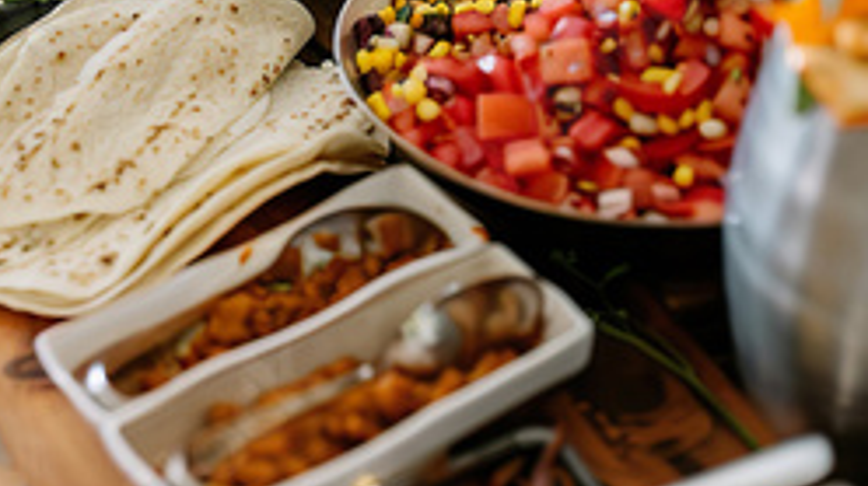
straight-line distance the white rectangular serving dish at pixel (306,354) to the flour tortilla at pixel (169,215):
12 centimetres
3D distance between the spot at (197,337) and the spot at (617,291):
18 centimetres
the white rectangular serving dish at pixel (306,354) depth:
109 centimetres
depth at the flour tortilla at pixel (169,215):
119 centimetres
dist the spot at (614,407) to the spot at (169,134):
23 centimetres
depth at the spot at (197,337):
112 centimetres
